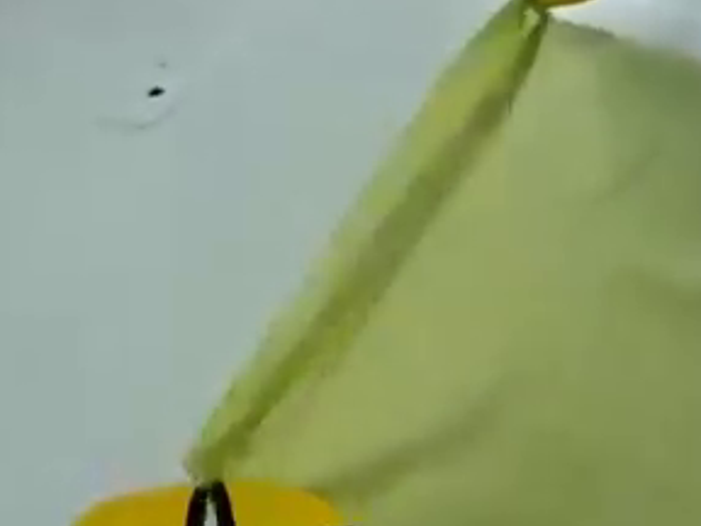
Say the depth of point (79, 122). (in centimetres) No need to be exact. 27
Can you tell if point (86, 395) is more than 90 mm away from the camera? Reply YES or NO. YES
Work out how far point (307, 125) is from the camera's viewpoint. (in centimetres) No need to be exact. 26
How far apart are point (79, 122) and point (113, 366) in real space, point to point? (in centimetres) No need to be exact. 17
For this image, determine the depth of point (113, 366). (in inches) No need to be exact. 7
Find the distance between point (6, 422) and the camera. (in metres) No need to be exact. 0.15
